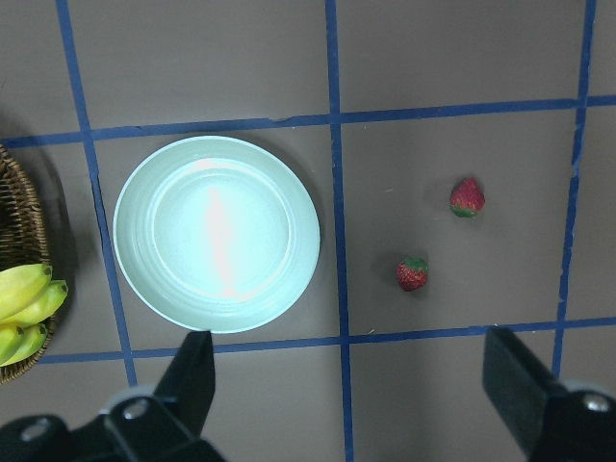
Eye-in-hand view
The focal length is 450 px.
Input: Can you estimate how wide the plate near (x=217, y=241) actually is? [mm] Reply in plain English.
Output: The plate near (x=217, y=241) measures 197 mm across.
